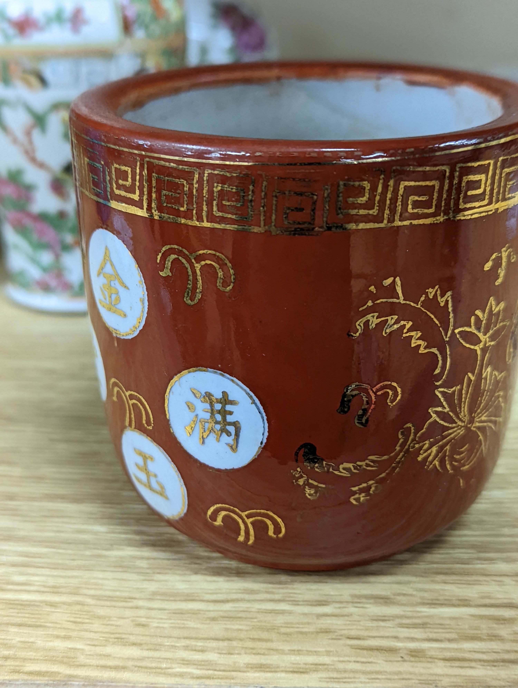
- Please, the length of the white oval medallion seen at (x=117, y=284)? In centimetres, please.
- 2.2 cm
